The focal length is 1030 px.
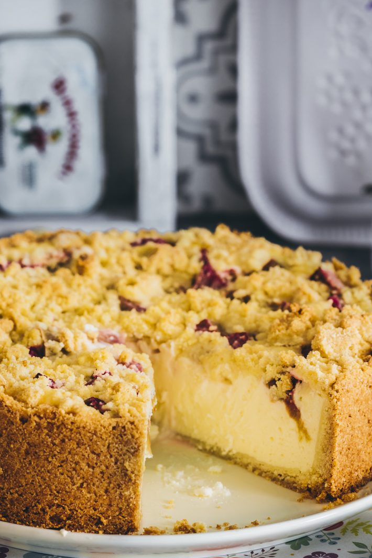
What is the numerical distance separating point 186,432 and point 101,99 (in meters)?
1.58

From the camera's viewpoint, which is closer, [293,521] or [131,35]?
[293,521]

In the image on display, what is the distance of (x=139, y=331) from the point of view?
2.05 meters

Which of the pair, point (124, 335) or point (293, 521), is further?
point (124, 335)

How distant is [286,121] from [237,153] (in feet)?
0.79

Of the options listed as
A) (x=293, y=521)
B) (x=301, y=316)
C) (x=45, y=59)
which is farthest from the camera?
(x=45, y=59)

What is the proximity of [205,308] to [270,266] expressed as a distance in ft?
0.78

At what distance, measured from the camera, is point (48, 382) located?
1.76 meters

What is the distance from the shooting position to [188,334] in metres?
2.05

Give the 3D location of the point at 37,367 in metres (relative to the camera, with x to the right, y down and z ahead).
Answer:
(-0.26, 0.16, 1.82)

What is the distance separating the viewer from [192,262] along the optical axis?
2307 millimetres

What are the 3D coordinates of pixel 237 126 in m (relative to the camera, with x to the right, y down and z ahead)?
(0.17, -0.52, 3.55)

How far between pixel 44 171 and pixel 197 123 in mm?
564

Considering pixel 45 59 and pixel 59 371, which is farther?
pixel 45 59

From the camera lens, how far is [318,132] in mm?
3489

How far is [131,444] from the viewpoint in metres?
1.69

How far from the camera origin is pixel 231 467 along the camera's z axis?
2002mm

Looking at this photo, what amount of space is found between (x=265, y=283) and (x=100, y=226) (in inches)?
50.8

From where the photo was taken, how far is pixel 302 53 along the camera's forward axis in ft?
11.2

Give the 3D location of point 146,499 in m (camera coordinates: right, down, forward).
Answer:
(-0.07, 0.39, 1.83)

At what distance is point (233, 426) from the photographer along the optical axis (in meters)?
2.01

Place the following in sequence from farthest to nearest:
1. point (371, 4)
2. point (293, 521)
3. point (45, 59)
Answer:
point (45, 59), point (371, 4), point (293, 521)

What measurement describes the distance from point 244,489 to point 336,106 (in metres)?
1.89
